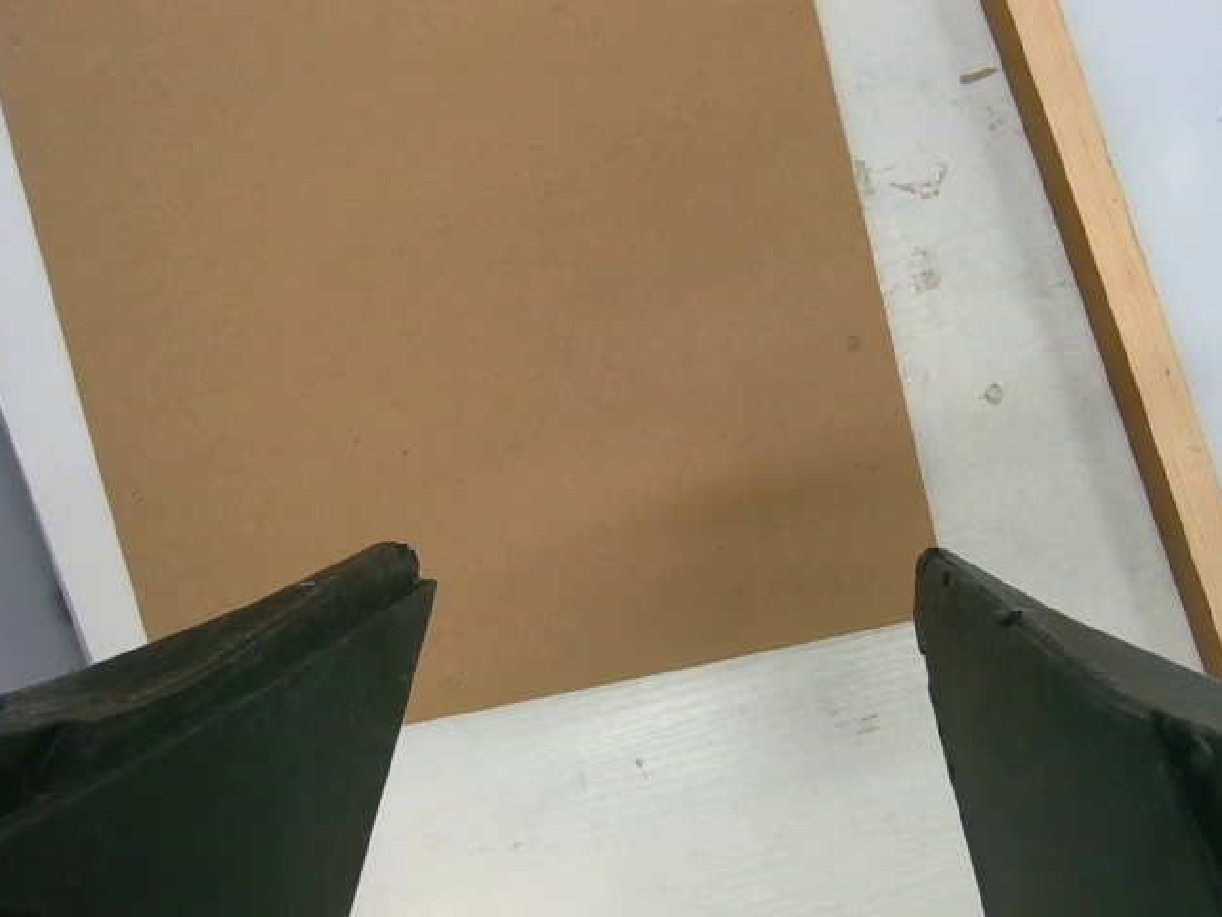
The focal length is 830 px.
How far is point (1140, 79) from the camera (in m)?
0.28
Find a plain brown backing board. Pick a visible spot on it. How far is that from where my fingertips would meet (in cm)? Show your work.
Where the fingertips would meet: pixel (664, 563), depth ≈ 14.9 cm
Plain brown backing board: pixel (451, 234), depth ≈ 30.1 cm
Ahead = object depth − fingertip depth = 30.1 − 14.9 = 15.2 cm
Right of the fingertips ≈ -8.3 cm
Down from the fingertips ≈ -10.3 cm
Straight-line distance = √(ahead² + right² + down²) = √(15.2² + (-8.3)² + (-10.3)²) = 20.1 cm
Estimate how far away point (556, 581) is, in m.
0.31
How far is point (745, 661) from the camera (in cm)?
30.4
